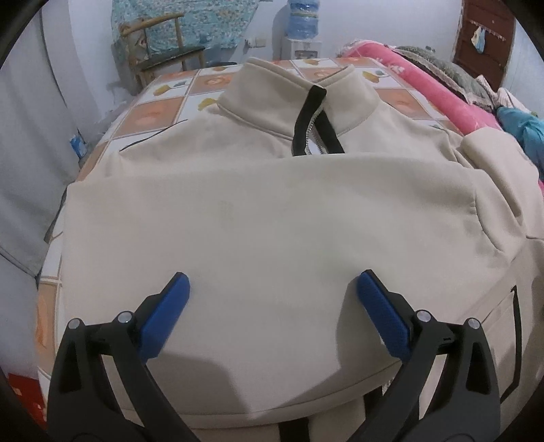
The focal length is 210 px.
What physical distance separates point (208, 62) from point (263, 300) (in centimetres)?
183.1

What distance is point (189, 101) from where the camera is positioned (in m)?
0.259

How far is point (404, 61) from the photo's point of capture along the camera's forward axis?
361 millimetres

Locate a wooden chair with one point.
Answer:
[159, 51]

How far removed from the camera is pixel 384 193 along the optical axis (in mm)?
134

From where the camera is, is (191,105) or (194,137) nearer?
(194,137)

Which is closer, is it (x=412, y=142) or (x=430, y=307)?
(x=430, y=307)

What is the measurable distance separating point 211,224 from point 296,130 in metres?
0.112

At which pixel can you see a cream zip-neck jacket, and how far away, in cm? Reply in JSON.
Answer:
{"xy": [265, 211], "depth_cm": 13.5}

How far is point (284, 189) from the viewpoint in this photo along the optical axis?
0.469 feet

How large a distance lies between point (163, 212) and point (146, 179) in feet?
0.129

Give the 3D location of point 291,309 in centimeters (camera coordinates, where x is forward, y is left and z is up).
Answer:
(10.7, -1.0, -5.1)

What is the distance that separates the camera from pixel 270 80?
15.9cm

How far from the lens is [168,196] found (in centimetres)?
13.9

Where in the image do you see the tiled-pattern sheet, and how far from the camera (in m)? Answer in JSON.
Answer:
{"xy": [153, 112], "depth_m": 0.243}

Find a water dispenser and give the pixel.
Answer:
(302, 30)

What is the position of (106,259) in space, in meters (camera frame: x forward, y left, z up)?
(0.104, 0.111, -0.028)

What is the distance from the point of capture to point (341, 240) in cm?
12.3

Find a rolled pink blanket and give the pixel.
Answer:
(442,95)

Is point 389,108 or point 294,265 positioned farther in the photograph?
point 389,108

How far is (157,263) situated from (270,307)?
75 millimetres

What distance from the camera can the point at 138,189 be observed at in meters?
0.137
